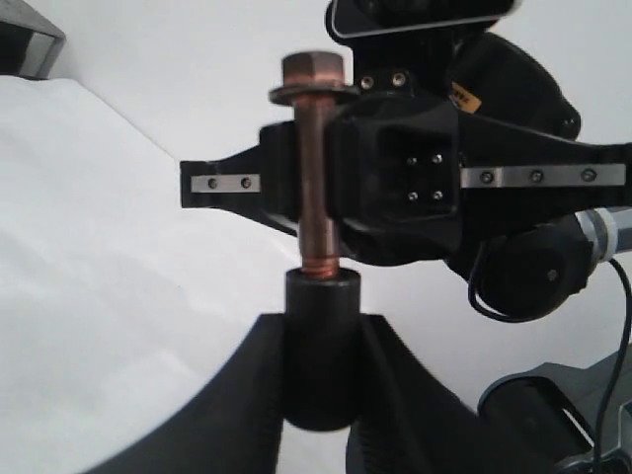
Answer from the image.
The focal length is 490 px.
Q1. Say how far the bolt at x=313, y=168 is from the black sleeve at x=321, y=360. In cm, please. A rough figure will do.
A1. About 4 centimetres.

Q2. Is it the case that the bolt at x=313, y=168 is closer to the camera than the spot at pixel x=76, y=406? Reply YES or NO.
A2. YES.

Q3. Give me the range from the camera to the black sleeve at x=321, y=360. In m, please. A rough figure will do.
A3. About 0.10 metres.

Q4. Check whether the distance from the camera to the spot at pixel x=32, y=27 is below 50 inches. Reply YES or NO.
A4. YES.

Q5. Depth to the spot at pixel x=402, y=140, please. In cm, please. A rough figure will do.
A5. About 12 centimetres.

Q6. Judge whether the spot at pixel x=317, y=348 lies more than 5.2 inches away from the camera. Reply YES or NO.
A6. NO.

